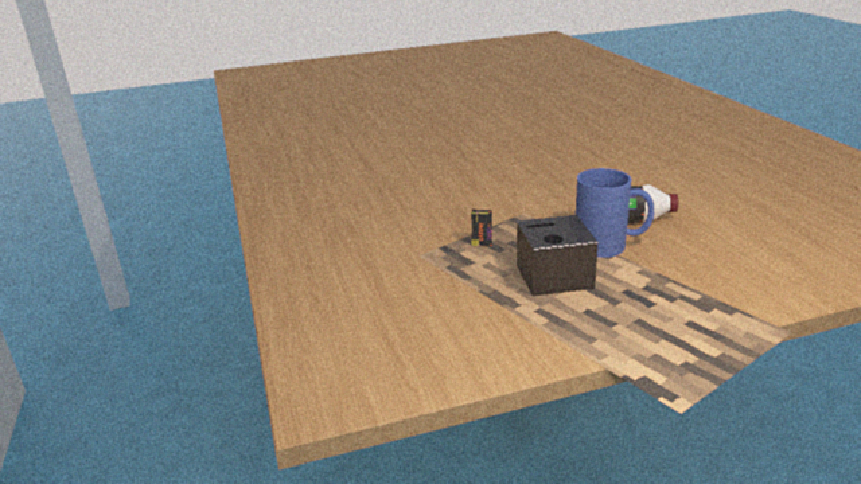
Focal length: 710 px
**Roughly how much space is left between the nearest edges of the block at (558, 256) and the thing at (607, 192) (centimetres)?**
Approximately 2.0 cm.

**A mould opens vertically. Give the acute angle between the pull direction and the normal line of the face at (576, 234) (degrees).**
Approximately 0 degrees.

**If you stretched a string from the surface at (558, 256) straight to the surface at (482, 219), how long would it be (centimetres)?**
Approximately 17.1 cm.

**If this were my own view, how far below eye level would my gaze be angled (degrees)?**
Approximately 28 degrees.

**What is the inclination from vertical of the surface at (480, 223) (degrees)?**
Approximately 0 degrees.

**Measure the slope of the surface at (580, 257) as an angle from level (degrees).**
Approximately 90 degrees.

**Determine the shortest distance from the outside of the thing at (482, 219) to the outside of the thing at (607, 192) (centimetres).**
Approximately 12.3 cm.

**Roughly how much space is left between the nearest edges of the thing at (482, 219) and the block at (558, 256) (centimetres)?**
Approximately 6.8 cm.

